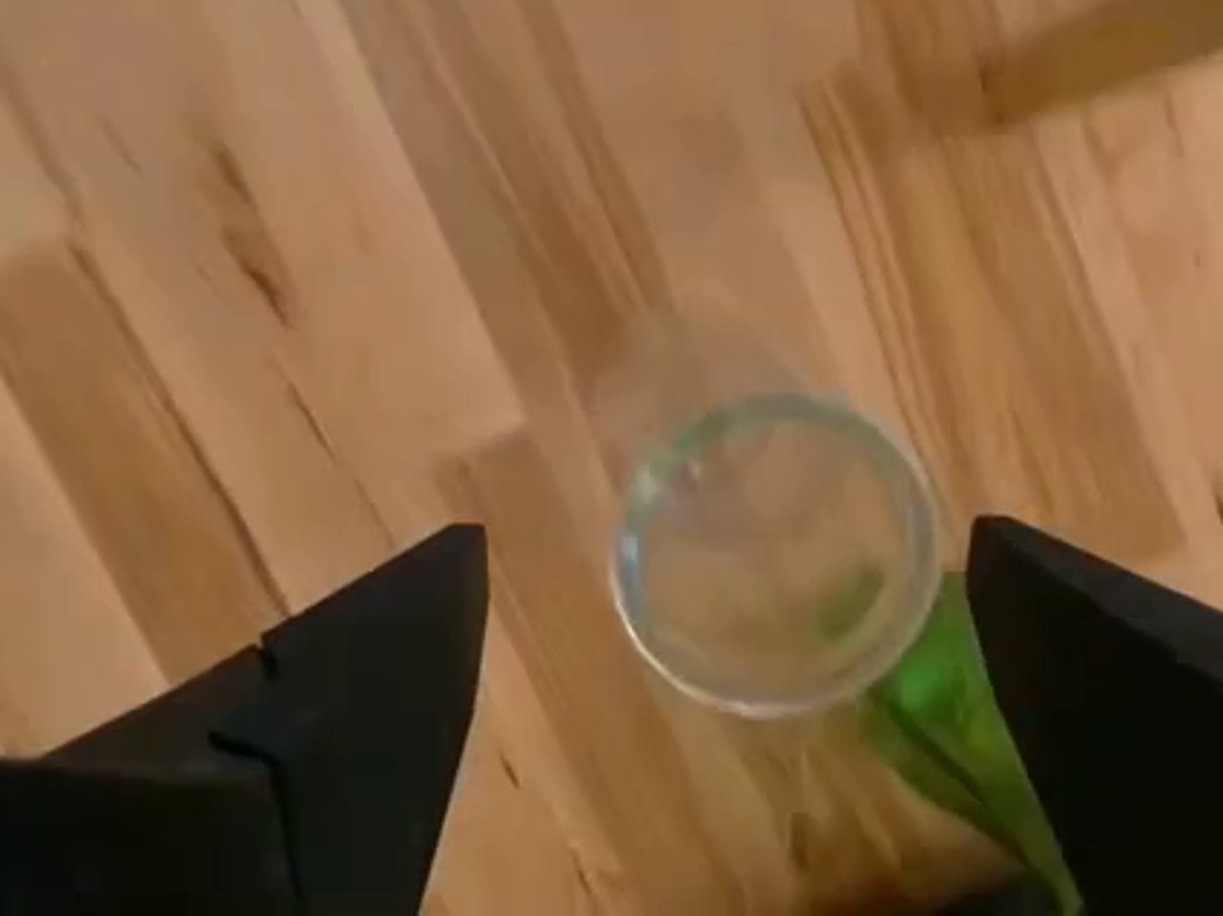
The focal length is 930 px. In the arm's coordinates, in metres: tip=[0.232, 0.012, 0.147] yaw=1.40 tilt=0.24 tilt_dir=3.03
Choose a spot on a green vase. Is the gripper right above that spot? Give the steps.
Green vase: at (945, 716)
Spot straight below the gripper: (689, 397)
Offset right in the image ~ 0.079 m
Offset up in the image ~ -0.097 m
Image right, in the arm's axes = (cos(yaw), sin(yaw)) = (cos(1.40), sin(1.40)) = (0.170, 0.985)
Image up, in the arm's axes = (-sin(yaw), cos(yaw)) = (-0.985, 0.170)
Move = offset right * image right + offset up * image up = 0.079 * (0.170, 0.985) + (-0.097) * (-0.985, 0.170) = (0.109, 0.061) m
Goal = tip + move = (0.232, 0.012) + (0.109, 0.061) = (0.341, 0.073) m
Distance to move = sqrt(0.109**2 + 0.061**2) = 0.125 m
Lined up (within 0.02 m)? 0.125 >= 0.02, so no
